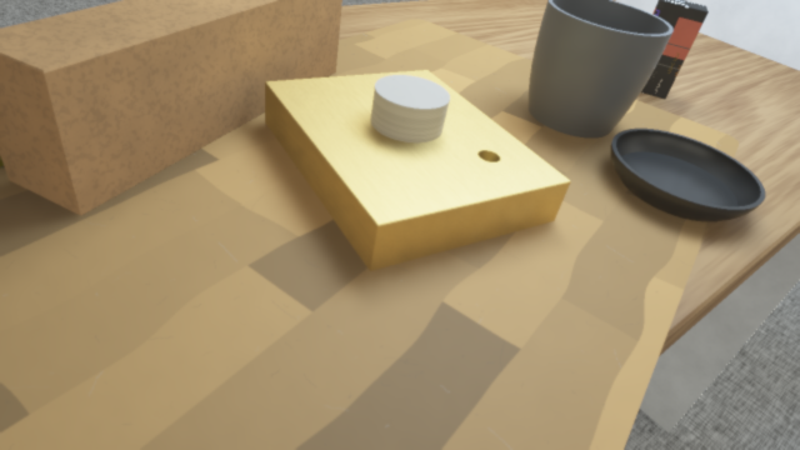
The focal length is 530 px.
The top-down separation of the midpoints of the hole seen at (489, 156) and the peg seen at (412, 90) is 0.06 metres.
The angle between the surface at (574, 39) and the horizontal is 89°.
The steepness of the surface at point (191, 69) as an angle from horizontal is 90°.
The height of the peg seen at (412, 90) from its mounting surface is 0.02 metres.
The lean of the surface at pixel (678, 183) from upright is 90°.
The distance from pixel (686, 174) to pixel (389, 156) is 0.25 metres.
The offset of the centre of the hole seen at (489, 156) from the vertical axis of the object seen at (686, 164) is 0.17 metres.
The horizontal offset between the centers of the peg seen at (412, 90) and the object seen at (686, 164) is 0.21 metres.
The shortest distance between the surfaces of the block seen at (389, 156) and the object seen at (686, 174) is 0.07 metres.
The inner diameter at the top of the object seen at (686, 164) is 0.10 metres.
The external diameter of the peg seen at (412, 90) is 0.05 metres.
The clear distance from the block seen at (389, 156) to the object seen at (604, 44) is 0.08 metres.
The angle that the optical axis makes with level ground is 37°.
